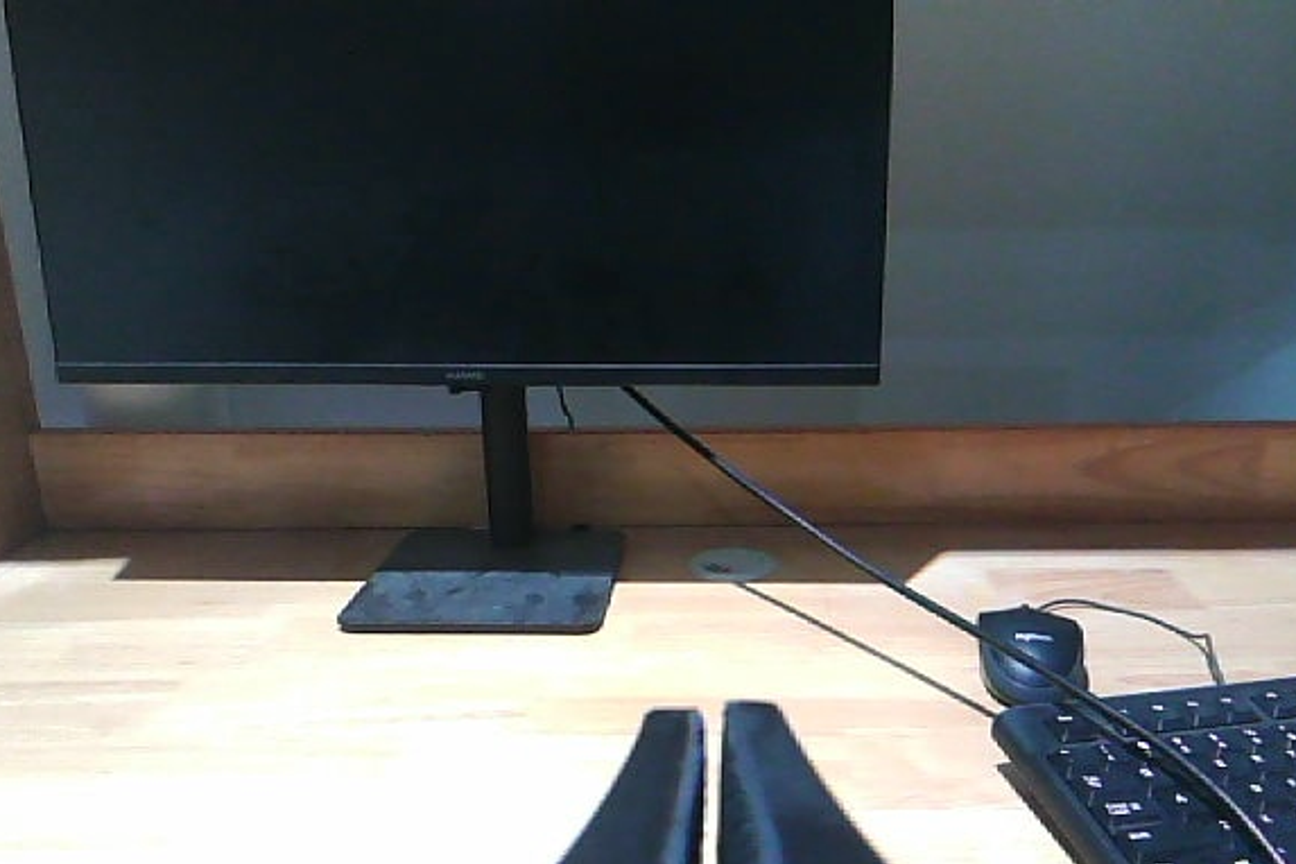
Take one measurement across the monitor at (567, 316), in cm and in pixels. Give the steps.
Real size ≈ 53.0 cm
Opposite edges: (48, 316), (880, 316)
Apparent size = 880 - 48 = 832 px
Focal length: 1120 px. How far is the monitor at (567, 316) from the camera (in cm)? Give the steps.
Distance = focal length × real size / apparent size = 1120 × 53.0 / 832 = 71.3 cm
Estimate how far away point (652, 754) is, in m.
0.103
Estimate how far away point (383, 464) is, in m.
0.900
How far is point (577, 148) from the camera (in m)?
0.688
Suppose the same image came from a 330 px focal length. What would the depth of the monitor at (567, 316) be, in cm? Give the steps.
Distance = focal length × real size / apparent size = 330 × 53.0 / 832 = 21.0 cm
